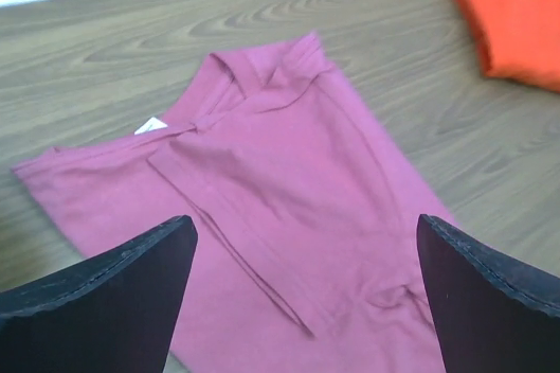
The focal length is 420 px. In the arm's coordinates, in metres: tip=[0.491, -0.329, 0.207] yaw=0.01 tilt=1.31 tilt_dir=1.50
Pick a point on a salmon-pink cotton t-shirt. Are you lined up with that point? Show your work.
Salmon-pink cotton t-shirt: pixel (305, 330)
Spot straight below the gripper: (241, 294)
Error right in the picture ~ 0.051 m
Error up in the picture ~ -0.026 m
Picture right, in the arm's axes = (cos(yaw), sin(yaw)) = (cos(0.01), sin(0.01)) = (1.000, 0.010)
Picture up, in the arm's axes = (-sin(yaw), cos(yaw)) = (-0.010, 1.000)
Move = error right * picture right + error up * picture up = 0.051 * (1.000, 0.010) + (-0.026) * (-0.010, 1.000) = (0.051, -0.025) m
New position = tip + move = (0.491, -0.329) + (0.051, -0.025) = (0.542, -0.354) m
Length of the move = sqrt(0.051**2 + (-0.025)**2) = 0.057 m
Lined up (within 0.02 m)? 0.057 >= 0.02, so no
